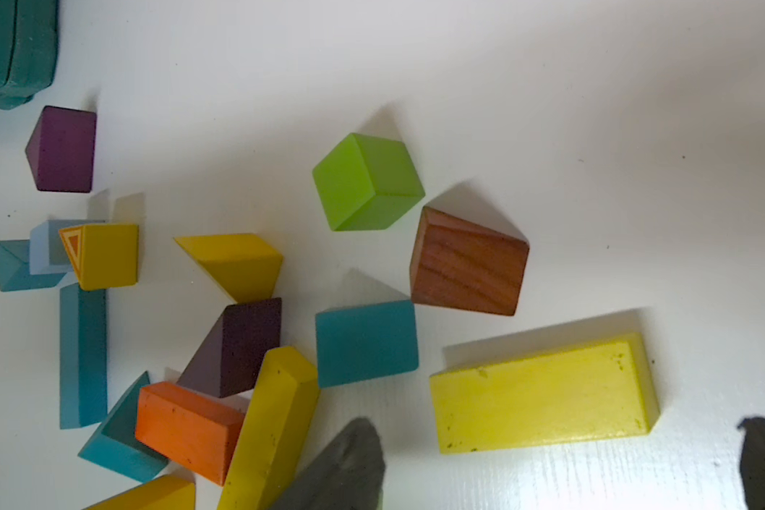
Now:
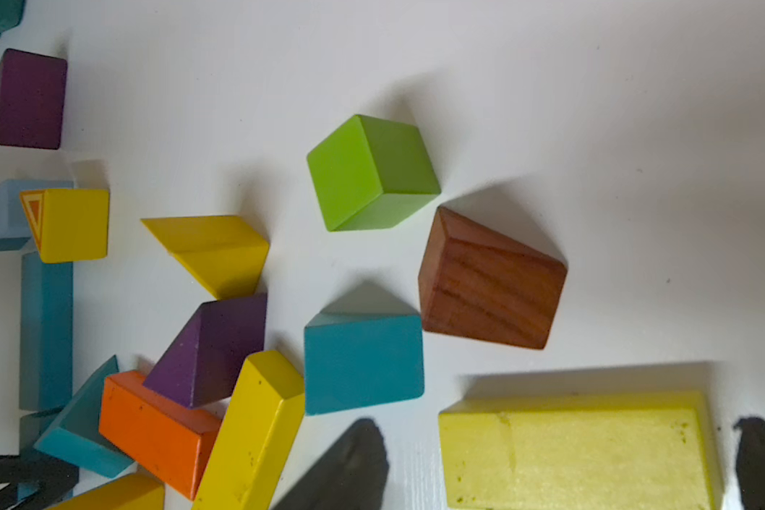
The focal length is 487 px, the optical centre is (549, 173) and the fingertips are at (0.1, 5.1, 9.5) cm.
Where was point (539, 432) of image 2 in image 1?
[510, 379]
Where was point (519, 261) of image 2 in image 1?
[489, 242]
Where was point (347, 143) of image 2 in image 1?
[345, 156]
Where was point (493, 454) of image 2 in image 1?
[475, 403]
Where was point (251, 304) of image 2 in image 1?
[268, 307]
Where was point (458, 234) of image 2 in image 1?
[437, 222]
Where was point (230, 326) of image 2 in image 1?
[250, 327]
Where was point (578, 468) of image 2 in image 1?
[542, 404]
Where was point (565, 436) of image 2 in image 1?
[530, 379]
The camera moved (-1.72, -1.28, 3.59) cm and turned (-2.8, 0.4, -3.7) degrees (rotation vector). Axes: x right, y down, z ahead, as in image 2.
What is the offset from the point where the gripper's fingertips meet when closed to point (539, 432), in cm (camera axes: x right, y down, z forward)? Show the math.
Match in image 1: (510, 379)
Lens distortion: small
With the camera's turn undone = (510, 379) rotated by (2.8, -0.4, 3.7) degrees = (495, 349)
Shift in y = 349 − 432 = -83 px
Pixels from centre = 349 − 173 = 176 px
Depth = (focal length × move down − pixels from centre × move ahead) ÷ shift = (487 × (-1.28) − 176 × 3.59) ÷ (-83) = (-623.36 − 631.84) ÷ (-83) = -1255.2 ÷ (-83) = 15.1 cm
Right of the camera ≈ -0.3 cm
Down from the camera ≈ 7.5 cm
Offset = (right, down, depth) − fingertips = (-0.3, 7.5, 15.1) − (0.1, 5.1, 9.5) = (-0.4, 2.4, 5.6) cm
Between the fingers? no
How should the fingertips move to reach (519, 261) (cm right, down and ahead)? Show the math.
Match in image 1: (489, 242)
Lens distortion: small
With the camera's turn undone = (489, 242) rotated by (2.8, -0.4, 3.7) degrees = (482, 214)
Shift in y = 214 − 261 = -47 px
Pixels from centre = 214 − 173 = 41 px
Depth = (focal length × move down − pixels from centre × move ahead) ÷ shift = (487 × (-1.28) − 41 × 3.59) ÷ (-47) = (-623.36 − 147.19) ÷ (-47) = -770.55 ÷ (-47) = 16.4 cm
Right of the camera ≈ -1.0 cm
Down from the camera ≈ 2.8 cm
Offset = (right, down, depth) − fingertips = (-1.0, 2.8, 16.4) − (0.1, 5.1, 9.5) = (-1.1, -2.3, 6.9) cm
Between the fingers? no
